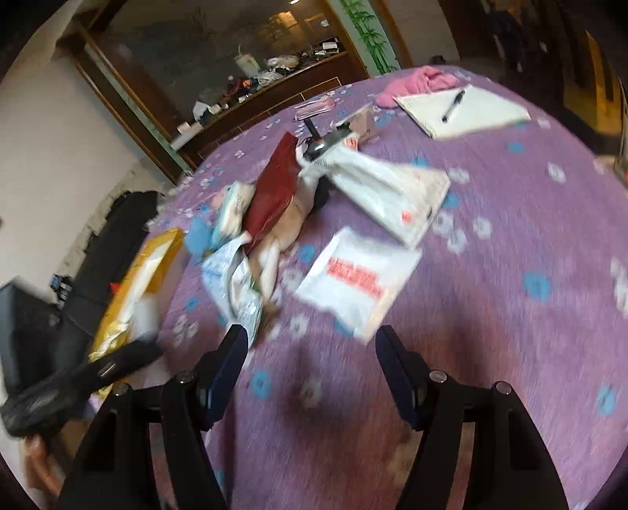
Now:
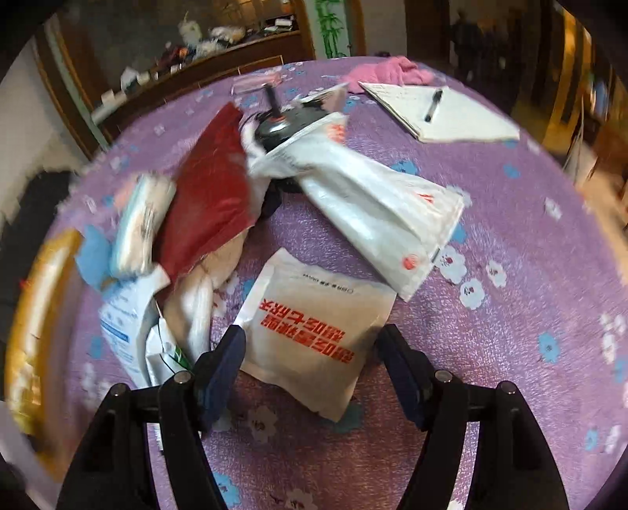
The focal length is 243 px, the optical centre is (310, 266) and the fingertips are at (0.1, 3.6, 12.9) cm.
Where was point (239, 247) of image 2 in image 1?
[298, 224]
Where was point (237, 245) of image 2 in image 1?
[296, 222]
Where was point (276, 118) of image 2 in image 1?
[318, 140]
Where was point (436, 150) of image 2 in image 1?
[446, 143]
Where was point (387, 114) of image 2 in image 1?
[413, 122]
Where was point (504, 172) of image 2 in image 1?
[508, 149]
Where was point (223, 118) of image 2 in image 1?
[284, 145]
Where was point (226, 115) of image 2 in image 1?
[286, 142]
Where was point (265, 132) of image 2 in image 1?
[312, 151]
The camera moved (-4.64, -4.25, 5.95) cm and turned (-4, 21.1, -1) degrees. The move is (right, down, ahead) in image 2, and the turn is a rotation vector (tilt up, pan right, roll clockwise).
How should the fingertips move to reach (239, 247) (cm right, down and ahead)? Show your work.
Match in image 1: (298, 224)
Lens distortion: small
Corrected for the turn = (298, 224) rotated by (4, -21.1, 1) degrees = (202, 200)
Disparity in y = 200 - 247 = -47 px
Pixels from centre = 200 - 266 = -66 px
Depth = (focal length * move down - pixels from centre * move ahead) / disparity = (243 * (-4.25) - (-66) * 5.95) / (-47) = (-1032.75 - (-392.7)) / (-47) = -640.05 / (-47) = 13.6 cm
Right of the camera = (x - centre x) * depth / focal length = (239 - 310) * 13.6 / 243 = -4.0 cm
Down from the camera = (y - centre y) * depth / focal length = (247 - 266) * 13.6 / 243 = -1.1 cm
Offset = (right, down, depth) - fingertips = (-4.0, -1.1, 13.6) - (0.1, 3.6, 12.9) = (-4.1, -4.7, 0.7) cm
Between the fingers? no
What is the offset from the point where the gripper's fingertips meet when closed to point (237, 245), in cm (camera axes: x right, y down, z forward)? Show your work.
Match in image 1: (296, 222)
Lens distortion: small
Corrected for the turn = (296, 222) rotated by (4, -21.1, 1) degrees = (200, 198)
Disparity in y = 198 - 245 = -47 px
Pixels from centre = 198 - 266 = -68 px
Depth = (focal length * move down - pixels from centre * move ahead) / disparity = (243 * (-4.25) - (-68) * 5.95) / (-47) = (-1032.75 - (-404.6)) / (-47) = -628.15 / (-47) = 13.4 cm
Right of the camera ≈ -4.2 cm
Down from the camera ≈ -1.2 cm
Offset = (right, down, depth) - fingertips = (-4.2, -1.2, 13.4) - (0.1, 3.6, 12.9) = (-4.3, -4.8, 0.5) cm
Between the fingers? no
